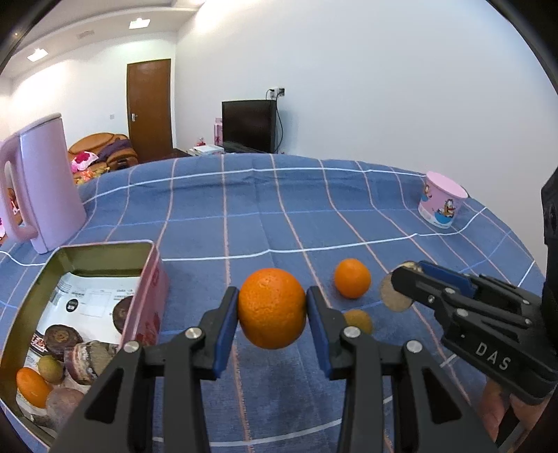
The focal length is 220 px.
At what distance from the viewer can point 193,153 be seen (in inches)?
80.29

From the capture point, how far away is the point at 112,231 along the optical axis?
25.9 cm

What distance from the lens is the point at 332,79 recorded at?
1.03 m

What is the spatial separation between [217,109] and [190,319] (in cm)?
262.7

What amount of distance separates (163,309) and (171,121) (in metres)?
4.43

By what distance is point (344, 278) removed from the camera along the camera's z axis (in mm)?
184

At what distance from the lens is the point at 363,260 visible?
0.784ft

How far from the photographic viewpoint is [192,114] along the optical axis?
8.898 ft

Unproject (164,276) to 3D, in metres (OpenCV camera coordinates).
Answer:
(-0.102, 0.036, 0.180)

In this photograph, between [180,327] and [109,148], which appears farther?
[109,148]

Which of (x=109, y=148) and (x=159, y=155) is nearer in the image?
(x=109, y=148)

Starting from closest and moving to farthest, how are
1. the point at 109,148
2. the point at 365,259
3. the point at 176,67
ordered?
the point at 365,259 → the point at 109,148 → the point at 176,67

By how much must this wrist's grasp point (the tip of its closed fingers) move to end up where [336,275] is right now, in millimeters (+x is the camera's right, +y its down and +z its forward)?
(60, 0, 61)

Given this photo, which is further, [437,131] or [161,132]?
[161,132]

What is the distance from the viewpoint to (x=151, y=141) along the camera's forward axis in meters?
3.30

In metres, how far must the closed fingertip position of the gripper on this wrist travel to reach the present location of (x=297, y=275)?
0.09

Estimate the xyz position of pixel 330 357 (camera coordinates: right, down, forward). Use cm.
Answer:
(2.1, 4.4, 6.8)

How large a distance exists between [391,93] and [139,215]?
1228 mm

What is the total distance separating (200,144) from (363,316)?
2419 millimetres

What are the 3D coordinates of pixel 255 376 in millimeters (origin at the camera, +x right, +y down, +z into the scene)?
(-13, 97, 127)

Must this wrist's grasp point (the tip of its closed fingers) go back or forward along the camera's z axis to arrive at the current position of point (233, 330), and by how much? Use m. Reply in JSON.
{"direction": "back", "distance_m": 0.038}

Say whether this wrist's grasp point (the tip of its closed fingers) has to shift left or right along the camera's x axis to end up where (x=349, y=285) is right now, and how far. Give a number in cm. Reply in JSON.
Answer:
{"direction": "right", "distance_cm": 7.0}

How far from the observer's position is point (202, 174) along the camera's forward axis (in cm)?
33.3

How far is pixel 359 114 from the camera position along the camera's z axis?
1.01 m

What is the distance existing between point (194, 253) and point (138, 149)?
4.20 m

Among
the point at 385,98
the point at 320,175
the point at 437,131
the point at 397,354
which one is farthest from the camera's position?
the point at 385,98

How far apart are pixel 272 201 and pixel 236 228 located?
0.292ft
